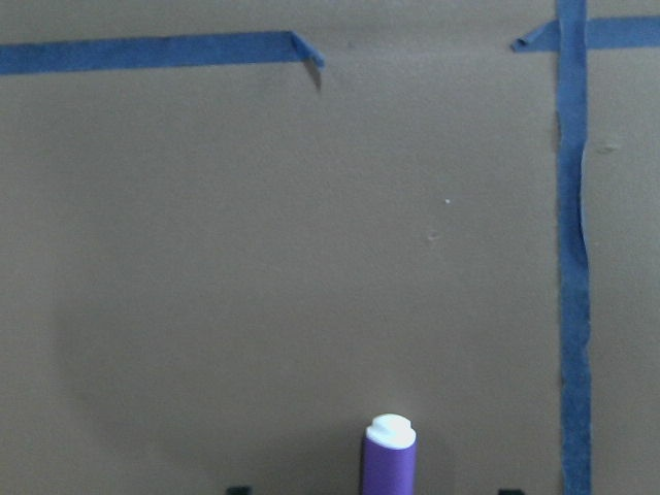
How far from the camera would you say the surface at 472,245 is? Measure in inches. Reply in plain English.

It's 6.2 in away.

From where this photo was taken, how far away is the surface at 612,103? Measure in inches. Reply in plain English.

About 6.1 in.

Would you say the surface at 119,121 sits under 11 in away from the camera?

Yep.

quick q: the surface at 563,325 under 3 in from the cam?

Nope.

